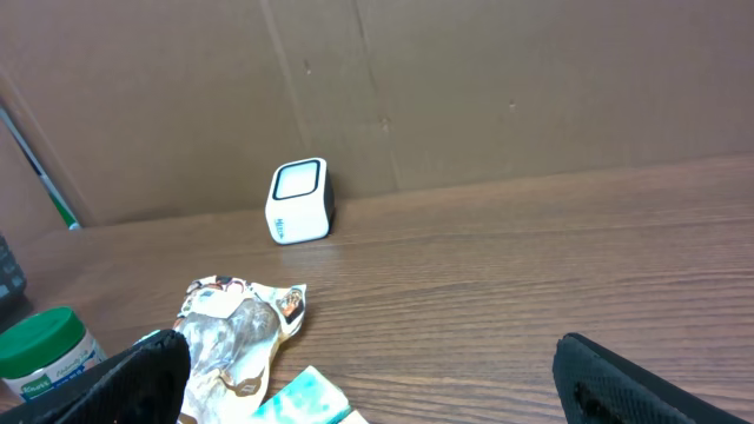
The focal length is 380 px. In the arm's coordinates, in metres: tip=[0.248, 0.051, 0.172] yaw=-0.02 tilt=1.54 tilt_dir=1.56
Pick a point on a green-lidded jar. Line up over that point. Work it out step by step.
Green-lidded jar: pixel (51, 349)
Going straight down, the gripper lands: below the image
Error right in the image ≈ -0.315 m
Error up in the image ≈ 0.169 m
Image right, in the arm's axes = (cos(yaw), sin(yaw)) = (cos(-0.02), sin(-0.02)) = (1.000, -0.020)
Image up, in the arm's axes = (-sin(yaw), cos(yaw)) = (0.020, 1.000)
Move = error right × image right + error up × image up = -0.315 × (1.000, -0.020) + 0.169 × (0.020, 1.000) = (-0.312, 0.175) m
Goal = tip + move = (0.248, 0.051) + (-0.312, 0.175) = (-0.064, 0.226) m
Length of the move = √((-0.312)² + 0.175²) = 0.358 m
Lined up before the move (within 0.02 m)? 0.358 ≥ 0.02, so no
